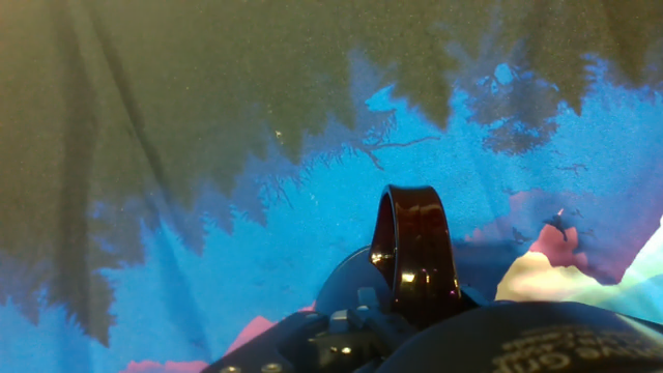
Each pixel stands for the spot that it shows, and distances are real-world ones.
the spot at [294, 213] ↔ the spot at [65, 145] distance: 164 mm
distance from the spot at [348, 128] to the spot at [345, 255]: 91 mm
camera-to-spot at [345, 255] distance: 335 mm
range the spot at [328, 122] to the spot at [248, 267]: 118 mm
the spot at [248, 267] depth: 332 mm
